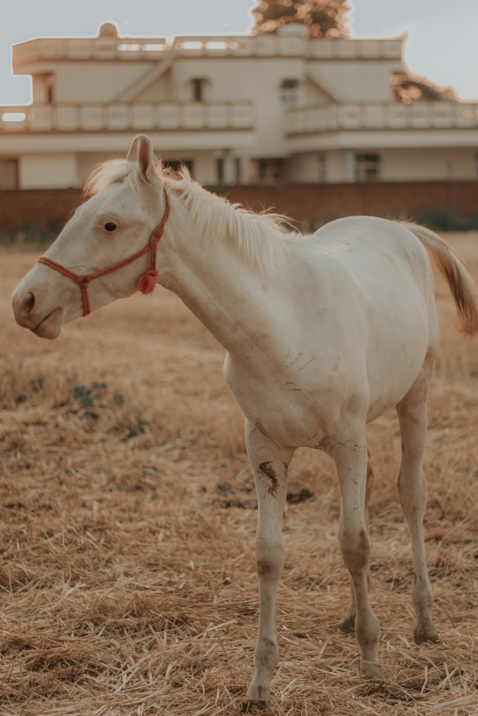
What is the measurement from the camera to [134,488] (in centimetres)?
642

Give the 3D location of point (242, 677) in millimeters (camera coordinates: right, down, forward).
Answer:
(13, 1271, 3826)

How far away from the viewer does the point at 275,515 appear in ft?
12.5

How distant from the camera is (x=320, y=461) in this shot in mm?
6754

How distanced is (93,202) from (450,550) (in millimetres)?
3055

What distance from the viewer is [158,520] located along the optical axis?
572 cm

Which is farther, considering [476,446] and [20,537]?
[476,446]

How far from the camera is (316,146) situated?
3846 centimetres

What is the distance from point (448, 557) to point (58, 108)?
108ft

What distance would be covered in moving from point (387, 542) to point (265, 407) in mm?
2201

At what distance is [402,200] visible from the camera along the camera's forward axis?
33291 mm

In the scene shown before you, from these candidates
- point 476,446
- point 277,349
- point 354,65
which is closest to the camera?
point 277,349

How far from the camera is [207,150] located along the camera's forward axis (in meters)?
37.4

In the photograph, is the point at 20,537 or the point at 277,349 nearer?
the point at 277,349

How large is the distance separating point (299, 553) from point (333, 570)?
26 centimetres

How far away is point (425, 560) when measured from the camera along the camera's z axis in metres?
4.73

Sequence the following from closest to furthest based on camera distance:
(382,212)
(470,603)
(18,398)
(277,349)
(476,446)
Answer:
(277,349) → (470,603) → (476,446) → (18,398) → (382,212)

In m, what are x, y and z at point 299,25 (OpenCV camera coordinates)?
(2.56, -14.16, 40.45)

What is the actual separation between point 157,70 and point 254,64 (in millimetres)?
4082

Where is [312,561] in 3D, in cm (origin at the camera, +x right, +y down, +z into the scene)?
(39, 109, 512)

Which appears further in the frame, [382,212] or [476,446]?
[382,212]

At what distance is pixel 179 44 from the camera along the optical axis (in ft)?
128

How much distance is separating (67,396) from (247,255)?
5.12 m
